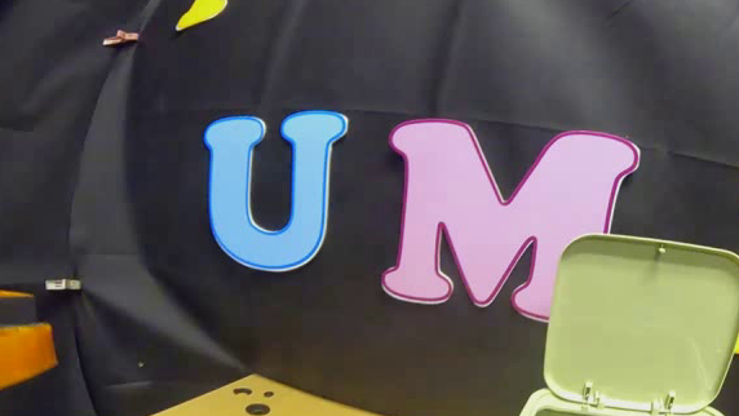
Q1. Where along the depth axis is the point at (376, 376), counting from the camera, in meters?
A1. Roughly 0.718 m from the viewpoint.

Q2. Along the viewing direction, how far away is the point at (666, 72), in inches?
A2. The depth is 16.9 in.

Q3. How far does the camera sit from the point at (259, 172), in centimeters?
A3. The depth is 71.8 cm.

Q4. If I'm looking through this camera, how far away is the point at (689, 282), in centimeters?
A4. About 28.1 cm.

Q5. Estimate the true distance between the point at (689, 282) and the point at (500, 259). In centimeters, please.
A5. Just about 29.1 cm.

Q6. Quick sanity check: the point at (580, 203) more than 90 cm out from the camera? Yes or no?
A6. No

